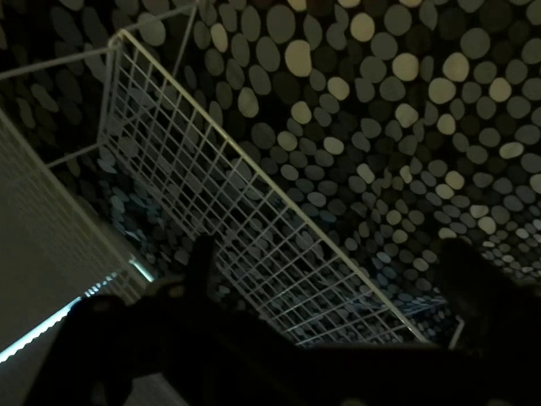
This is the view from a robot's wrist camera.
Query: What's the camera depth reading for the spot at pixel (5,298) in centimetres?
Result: 103.4 centimeters
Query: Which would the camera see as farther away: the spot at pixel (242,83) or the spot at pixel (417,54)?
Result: the spot at pixel (242,83)
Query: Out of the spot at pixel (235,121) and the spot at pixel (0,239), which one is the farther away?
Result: the spot at pixel (0,239)
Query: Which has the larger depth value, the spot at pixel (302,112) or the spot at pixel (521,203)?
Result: the spot at pixel (302,112)
